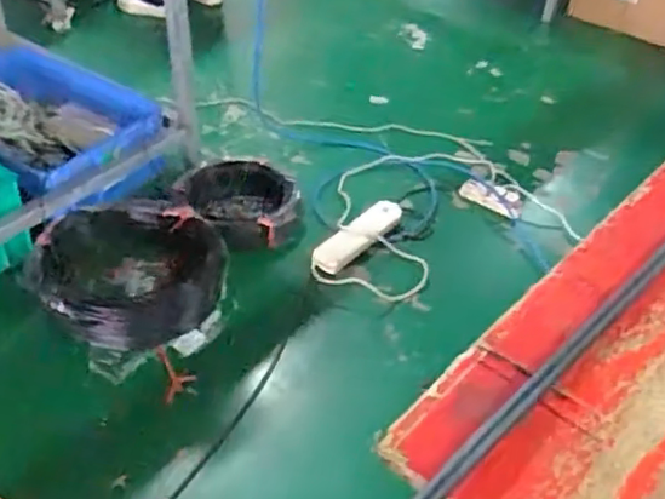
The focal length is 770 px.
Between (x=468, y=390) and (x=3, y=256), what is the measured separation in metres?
1.406

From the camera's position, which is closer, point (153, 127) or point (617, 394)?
point (617, 394)

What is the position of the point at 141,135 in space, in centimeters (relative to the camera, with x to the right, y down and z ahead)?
(-51.5, -30.8, 207.7)

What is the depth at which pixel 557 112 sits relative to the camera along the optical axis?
7.871 ft

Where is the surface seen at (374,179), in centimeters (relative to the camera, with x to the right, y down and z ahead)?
(11.8, -19.3, 212.4)

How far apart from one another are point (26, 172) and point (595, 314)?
1.518 m

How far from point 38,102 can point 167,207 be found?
62.1 cm

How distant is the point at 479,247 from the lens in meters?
1.908

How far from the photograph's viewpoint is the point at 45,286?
1.705 m

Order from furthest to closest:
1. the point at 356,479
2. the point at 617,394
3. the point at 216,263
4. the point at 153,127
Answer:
the point at 153,127 → the point at 216,263 → the point at 356,479 → the point at 617,394

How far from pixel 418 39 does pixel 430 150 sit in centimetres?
62.7

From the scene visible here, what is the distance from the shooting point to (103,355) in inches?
64.42

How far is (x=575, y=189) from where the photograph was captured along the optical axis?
2.066 meters

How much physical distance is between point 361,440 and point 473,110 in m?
1.271

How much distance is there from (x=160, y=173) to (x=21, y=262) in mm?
431

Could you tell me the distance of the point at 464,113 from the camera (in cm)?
243.5

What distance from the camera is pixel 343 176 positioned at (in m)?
2.146

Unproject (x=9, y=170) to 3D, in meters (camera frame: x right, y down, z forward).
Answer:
(-0.767, -0.188, 1.841)

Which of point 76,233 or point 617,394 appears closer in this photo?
point 617,394

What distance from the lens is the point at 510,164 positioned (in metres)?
2.177

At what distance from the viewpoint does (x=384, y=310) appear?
1.764 metres

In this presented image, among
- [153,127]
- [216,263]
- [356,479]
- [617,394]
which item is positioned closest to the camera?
[617,394]

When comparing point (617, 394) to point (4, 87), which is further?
point (4, 87)
